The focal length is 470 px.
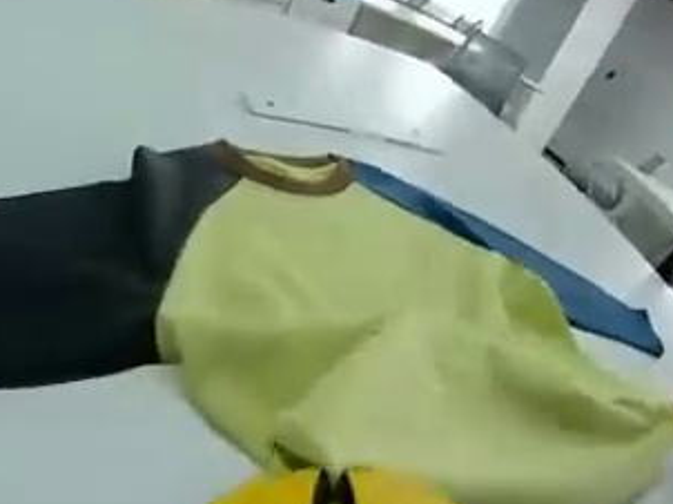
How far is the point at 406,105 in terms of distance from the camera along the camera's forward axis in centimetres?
75.7

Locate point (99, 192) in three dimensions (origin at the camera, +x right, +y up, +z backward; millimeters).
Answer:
(-154, 40, -277)

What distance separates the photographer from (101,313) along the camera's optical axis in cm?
21.0

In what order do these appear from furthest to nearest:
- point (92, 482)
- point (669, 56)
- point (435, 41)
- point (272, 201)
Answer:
point (669, 56), point (435, 41), point (272, 201), point (92, 482)

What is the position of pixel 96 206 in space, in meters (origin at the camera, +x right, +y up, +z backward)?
(-0.150, 0.030, -0.268)

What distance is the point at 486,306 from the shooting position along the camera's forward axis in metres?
0.360

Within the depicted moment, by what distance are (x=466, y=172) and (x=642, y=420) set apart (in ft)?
1.348

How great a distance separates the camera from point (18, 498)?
131mm

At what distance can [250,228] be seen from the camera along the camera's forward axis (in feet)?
1.035

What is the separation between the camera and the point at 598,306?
0.482 m

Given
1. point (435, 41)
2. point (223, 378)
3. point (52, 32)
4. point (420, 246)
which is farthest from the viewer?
point (435, 41)

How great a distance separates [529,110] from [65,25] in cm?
443.5

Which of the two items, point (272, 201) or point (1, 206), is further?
point (272, 201)

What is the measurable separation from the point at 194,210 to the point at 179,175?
3.4cm

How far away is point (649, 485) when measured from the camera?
0.930ft

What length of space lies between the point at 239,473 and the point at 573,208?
2.508 ft

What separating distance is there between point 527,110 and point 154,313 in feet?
15.133

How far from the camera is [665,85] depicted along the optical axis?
3.923 m

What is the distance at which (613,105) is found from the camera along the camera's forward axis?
4.418 meters

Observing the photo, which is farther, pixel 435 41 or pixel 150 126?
pixel 435 41

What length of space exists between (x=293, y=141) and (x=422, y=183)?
0.155m

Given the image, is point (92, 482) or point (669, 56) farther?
point (669, 56)

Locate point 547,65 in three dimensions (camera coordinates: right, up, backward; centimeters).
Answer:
(198.6, 177.3, -387.9)
